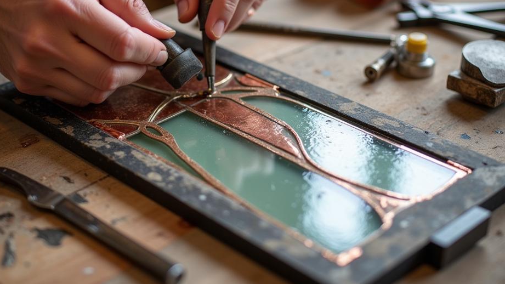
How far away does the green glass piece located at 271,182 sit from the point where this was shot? 64.9 centimeters
